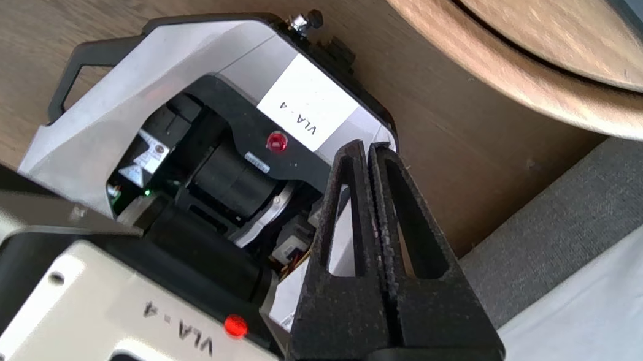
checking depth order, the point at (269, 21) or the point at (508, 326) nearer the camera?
point at (269, 21)
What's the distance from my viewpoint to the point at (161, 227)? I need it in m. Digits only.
0.393
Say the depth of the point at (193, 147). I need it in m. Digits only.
0.654
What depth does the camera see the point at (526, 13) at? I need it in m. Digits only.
0.160
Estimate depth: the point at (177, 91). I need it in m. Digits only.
0.545
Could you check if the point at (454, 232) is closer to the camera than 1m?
yes
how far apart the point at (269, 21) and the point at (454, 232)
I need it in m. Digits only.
0.579
